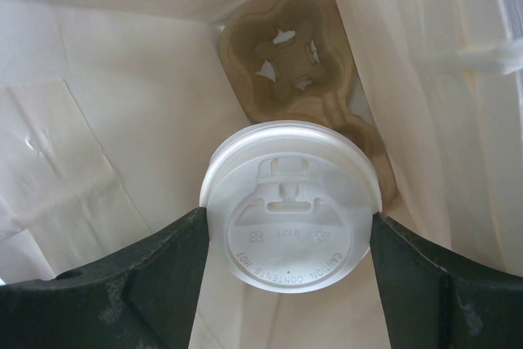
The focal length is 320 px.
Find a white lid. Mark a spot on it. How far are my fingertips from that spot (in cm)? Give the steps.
Where the fingertips would meet: pixel (289, 216), depth ≈ 14.9 cm
White lid: pixel (290, 196), depth ≈ 13.5 cm
Ahead = object depth - fingertip depth = 13.5 - 14.9 = -1.4 cm
Right of the fingertips ≈ 0.0 cm
Down from the fingertips ≈ -1.0 cm
Total distance = √(ahead² + right² + down²) = √((-1.4)² + 0.0² + (-1.0)²) = 1.7 cm
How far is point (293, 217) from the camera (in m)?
0.14
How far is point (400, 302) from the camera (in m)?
0.10
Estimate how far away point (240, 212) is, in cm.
13.7
